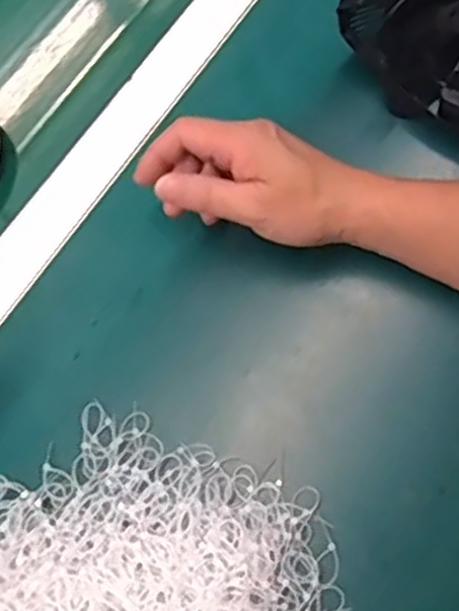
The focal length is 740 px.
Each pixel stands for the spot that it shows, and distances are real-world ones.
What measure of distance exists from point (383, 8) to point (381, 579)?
13.80 inches

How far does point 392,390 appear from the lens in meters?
0.465

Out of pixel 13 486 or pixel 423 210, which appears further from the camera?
pixel 13 486

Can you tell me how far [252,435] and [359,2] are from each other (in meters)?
0.287

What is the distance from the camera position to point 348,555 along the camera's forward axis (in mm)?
436

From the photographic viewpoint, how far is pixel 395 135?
51.5 centimetres

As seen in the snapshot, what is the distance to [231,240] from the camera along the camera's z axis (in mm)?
492

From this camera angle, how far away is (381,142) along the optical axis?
521mm

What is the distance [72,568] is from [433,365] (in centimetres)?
24.1

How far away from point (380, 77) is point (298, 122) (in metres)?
0.068

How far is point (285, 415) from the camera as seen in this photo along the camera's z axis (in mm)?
465

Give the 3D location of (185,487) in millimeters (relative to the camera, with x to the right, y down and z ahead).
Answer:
(-24, 106, 454)

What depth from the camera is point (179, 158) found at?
0.469 metres

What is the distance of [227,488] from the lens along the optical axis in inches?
17.83

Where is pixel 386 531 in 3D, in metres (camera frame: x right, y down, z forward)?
(0.093, 0.131, 0.438)

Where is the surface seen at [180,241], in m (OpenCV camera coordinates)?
(-0.031, -0.043, 0.499)

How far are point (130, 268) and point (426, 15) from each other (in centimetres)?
25.9

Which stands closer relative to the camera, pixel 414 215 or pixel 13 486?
pixel 414 215

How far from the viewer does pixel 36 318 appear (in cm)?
51.3

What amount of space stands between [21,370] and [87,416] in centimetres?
5.9
